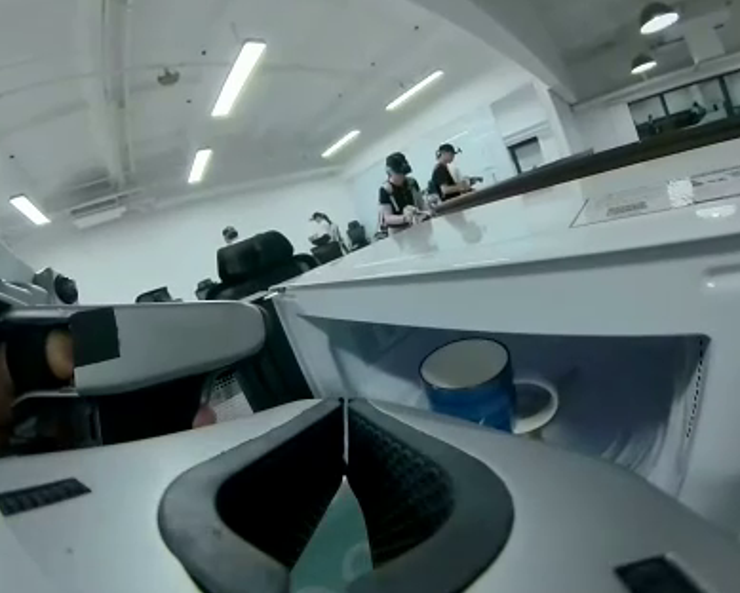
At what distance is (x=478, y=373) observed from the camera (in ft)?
0.70

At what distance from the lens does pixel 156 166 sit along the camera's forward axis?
3829mm

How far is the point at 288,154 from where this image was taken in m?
4.93

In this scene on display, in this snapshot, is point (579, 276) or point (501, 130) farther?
point (501, 130)

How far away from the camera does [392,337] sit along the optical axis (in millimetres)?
390

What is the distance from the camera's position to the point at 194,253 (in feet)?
14.29

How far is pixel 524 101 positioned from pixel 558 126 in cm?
68.9

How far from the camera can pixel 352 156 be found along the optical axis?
17.169 ft

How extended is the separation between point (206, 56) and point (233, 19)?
1.871 feet

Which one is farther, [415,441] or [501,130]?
[501,130]

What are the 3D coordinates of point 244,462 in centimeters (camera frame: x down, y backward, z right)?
(4.1, -6.3, -3.0)

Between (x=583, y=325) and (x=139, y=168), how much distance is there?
569.1 cm

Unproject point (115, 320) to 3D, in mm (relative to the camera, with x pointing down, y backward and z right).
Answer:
(11, -81, -89)

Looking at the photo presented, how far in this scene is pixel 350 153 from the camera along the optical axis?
5224 mm

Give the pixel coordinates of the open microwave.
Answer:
[739, 267]

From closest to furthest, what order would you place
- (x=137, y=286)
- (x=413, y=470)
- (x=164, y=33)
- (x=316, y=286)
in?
(x=413, y=470) < (x=316, y=286) < (x=164, y=33) < (x=137, y=286)

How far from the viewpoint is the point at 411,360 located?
396 mm

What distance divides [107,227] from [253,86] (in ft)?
10.98
